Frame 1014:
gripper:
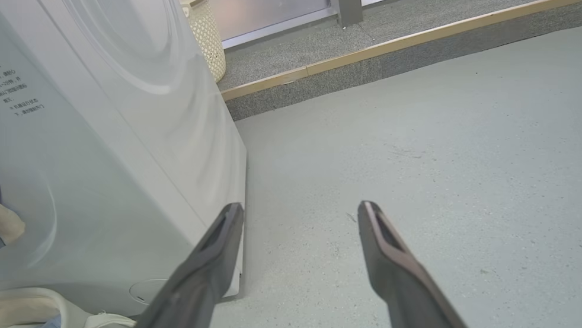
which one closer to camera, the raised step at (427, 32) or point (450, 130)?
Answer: Point (450, 130)
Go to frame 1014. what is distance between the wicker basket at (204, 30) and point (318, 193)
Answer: ~55.6 cm
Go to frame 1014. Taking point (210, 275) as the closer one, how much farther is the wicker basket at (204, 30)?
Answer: ~73.5 cm
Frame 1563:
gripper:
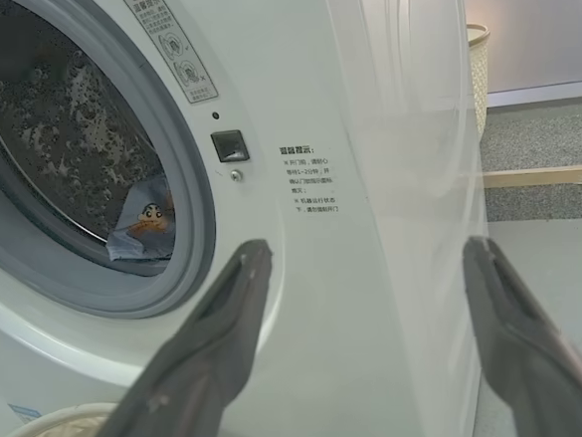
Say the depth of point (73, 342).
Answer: ~55.4 cm
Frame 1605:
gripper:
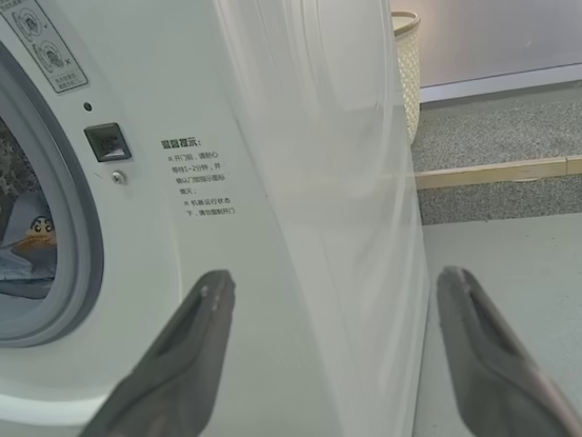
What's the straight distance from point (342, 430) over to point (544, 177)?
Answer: ~63.1 cm
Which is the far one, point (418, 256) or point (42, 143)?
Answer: Point (418, 256)
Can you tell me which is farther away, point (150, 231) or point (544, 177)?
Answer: Point (544, 177)
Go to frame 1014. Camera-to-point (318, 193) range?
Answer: ~64.7 cm
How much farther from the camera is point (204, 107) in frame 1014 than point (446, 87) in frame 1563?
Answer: 10.2 cm
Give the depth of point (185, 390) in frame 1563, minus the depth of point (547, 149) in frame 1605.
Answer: -75.2 cm
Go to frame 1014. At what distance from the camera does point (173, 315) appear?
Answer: ~6.6 cm
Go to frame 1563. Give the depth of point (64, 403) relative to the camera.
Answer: ~61.0 cm
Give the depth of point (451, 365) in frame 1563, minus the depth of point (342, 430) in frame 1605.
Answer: 11.7 cm
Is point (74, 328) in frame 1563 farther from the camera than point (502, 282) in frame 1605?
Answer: No
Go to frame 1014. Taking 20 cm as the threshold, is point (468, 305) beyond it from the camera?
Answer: Yes
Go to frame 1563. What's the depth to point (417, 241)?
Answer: ~36.4 cm
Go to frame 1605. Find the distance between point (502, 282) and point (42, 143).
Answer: ~65.1 cm
